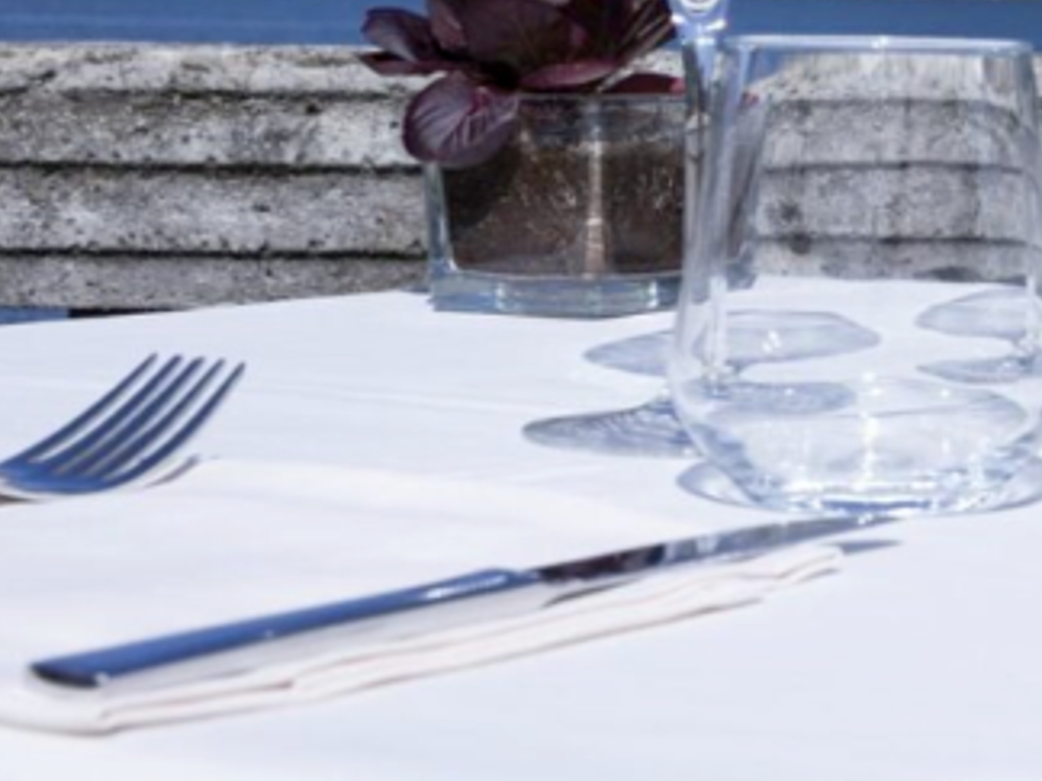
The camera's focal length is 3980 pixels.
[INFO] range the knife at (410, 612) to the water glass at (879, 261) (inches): 5
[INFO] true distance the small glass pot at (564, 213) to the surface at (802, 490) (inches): 16
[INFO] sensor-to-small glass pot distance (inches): 47
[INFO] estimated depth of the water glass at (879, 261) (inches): 30
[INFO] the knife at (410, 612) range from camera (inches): 27
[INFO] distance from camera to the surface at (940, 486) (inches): 32
